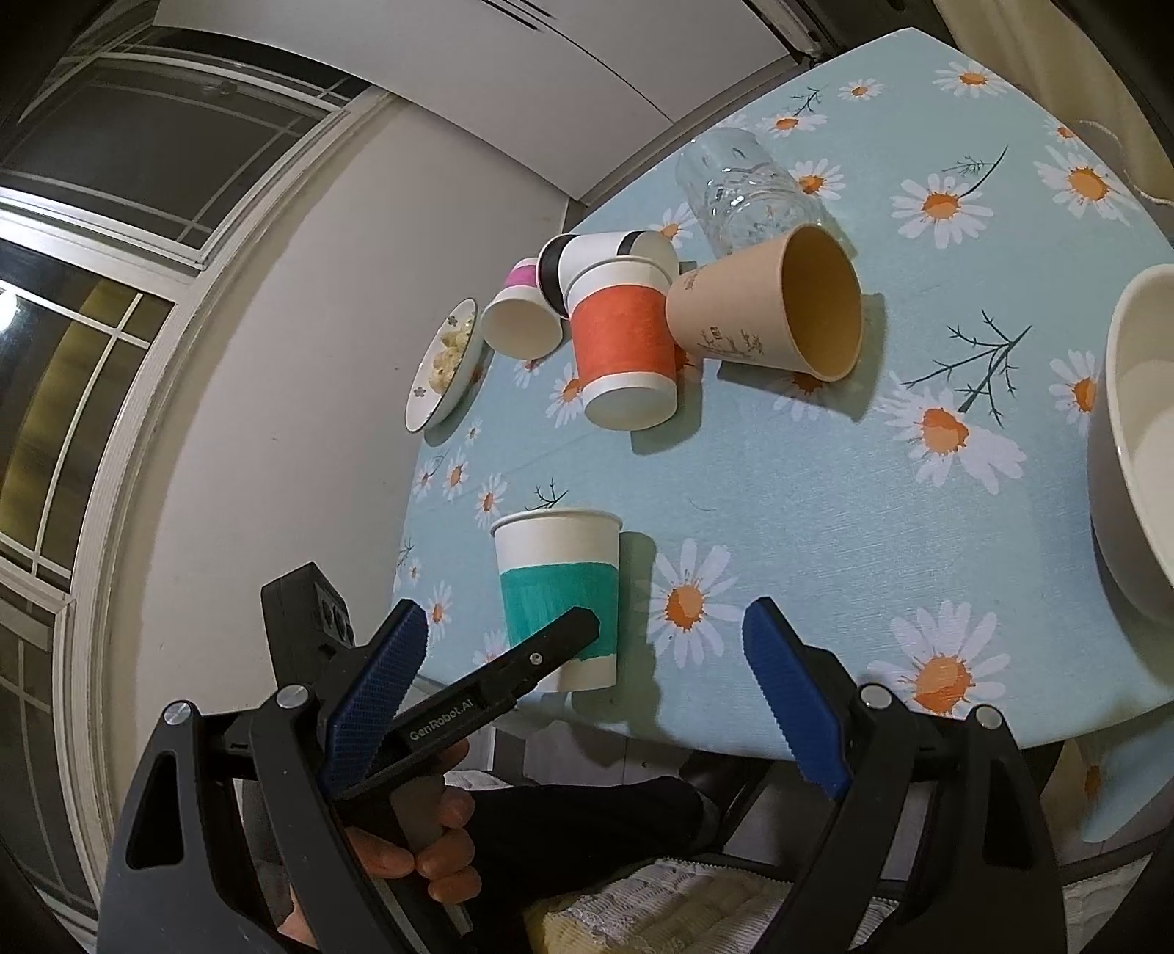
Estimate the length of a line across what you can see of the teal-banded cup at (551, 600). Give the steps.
Physical span ≈ 5.9 cm
Edges: (502, 600), (618, 600)
Span in pixels = 618 − 502 = 116 px
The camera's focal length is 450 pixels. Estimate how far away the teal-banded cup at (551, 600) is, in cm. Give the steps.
Distance from the camera = focal length × physical span ÷ span in pixels = 450 × 5.9 ÷ 116 = 22.9 cm
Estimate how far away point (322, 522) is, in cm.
75.5
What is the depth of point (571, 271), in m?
0.30
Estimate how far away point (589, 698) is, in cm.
24.9
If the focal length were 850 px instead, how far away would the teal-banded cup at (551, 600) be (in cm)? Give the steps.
Distance from the camera = focal length × physical span ÷ span in pixels = 850 × 5.9 ÷ 116 = 43.2 cm
